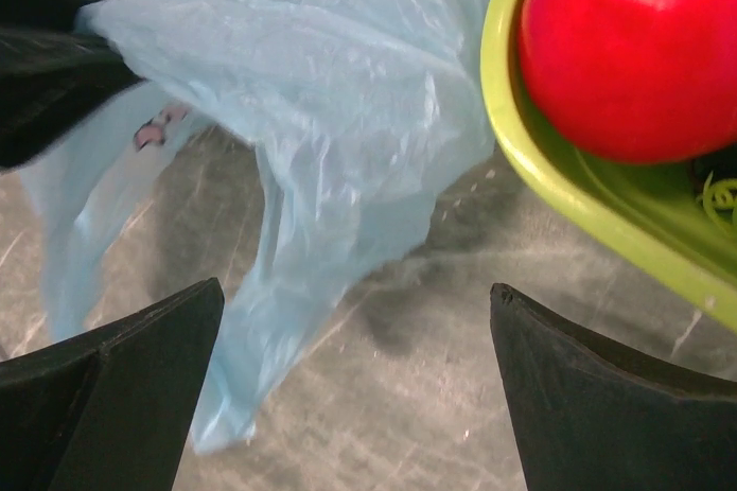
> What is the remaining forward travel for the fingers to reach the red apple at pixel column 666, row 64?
0.6 inches ahead.
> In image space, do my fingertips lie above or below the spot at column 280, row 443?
In the image, the fingertips are above the spot at column 280, row 443.
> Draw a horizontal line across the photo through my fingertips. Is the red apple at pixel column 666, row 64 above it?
Yes.
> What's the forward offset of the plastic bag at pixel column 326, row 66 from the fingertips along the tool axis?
Something like 2.1 inches.
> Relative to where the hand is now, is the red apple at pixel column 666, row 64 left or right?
Right, as far as I can tell.
